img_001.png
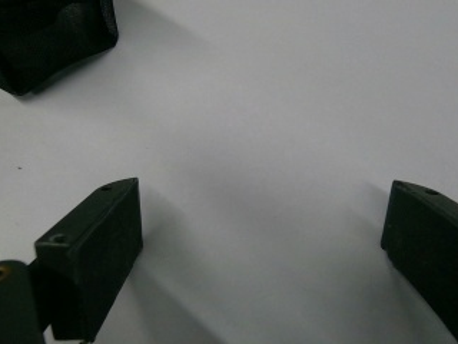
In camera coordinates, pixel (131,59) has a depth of 142mm.
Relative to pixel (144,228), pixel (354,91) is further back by 28mm.
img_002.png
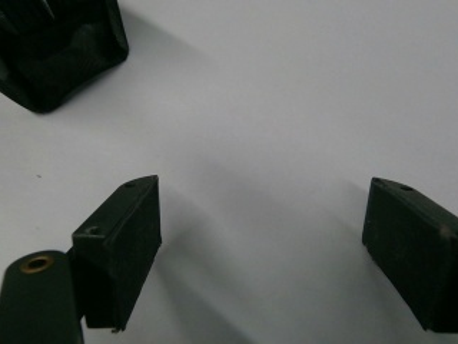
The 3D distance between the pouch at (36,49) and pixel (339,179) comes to 127mm.
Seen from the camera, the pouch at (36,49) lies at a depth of 120mm.
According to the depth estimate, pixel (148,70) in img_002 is 151mm from the camera.
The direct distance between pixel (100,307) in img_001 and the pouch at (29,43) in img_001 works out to 104mm.
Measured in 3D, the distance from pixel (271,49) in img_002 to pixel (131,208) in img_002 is 116mm.
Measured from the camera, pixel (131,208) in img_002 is 73mm away.
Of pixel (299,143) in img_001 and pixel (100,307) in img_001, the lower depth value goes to pixel (100,307) in img_001.
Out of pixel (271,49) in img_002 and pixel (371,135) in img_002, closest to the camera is pixel (371,135) in img_002.
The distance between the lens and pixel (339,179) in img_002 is 116mm.
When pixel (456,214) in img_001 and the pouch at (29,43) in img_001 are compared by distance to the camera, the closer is pixel (456,214) in img_001.
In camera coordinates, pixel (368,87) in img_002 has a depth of 139mm.
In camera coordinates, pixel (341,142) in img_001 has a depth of 117mm.
